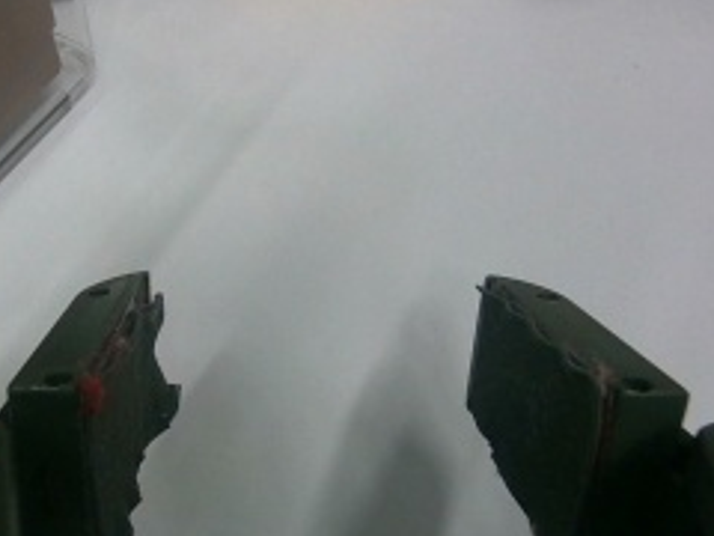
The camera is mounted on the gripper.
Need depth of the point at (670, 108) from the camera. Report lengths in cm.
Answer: 18.0 cm.
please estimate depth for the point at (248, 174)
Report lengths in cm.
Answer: Somewhere near 14.5 cm.
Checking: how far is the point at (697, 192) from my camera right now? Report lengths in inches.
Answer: Estimated at 6.5 in.
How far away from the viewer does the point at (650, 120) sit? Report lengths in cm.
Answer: About 17.6 cm.
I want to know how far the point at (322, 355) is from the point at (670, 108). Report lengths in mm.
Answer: I get 116 mm.
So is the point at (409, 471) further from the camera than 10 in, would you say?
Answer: no
